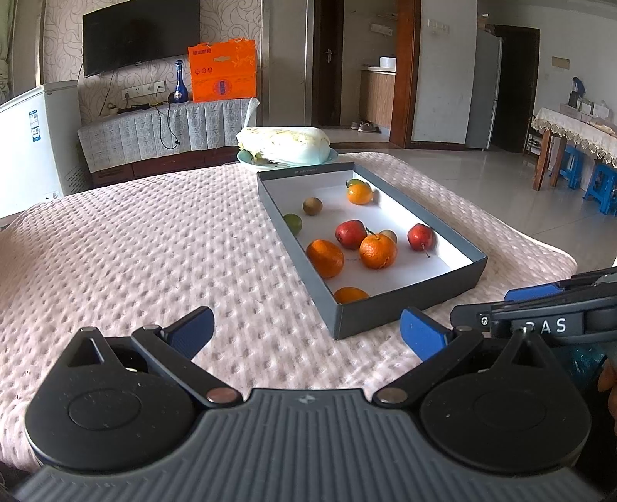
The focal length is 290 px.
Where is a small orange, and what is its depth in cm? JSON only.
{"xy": [324, 255], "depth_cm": 26.9}
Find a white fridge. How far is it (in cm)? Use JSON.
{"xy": [487, 73], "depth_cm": 238.7}
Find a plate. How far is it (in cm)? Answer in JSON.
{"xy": [243, 159], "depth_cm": 54.8}
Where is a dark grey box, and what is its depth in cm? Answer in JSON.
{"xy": [348, 319], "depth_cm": 21.5}
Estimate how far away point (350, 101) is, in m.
3.354
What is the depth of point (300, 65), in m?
1.908
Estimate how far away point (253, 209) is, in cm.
42.3
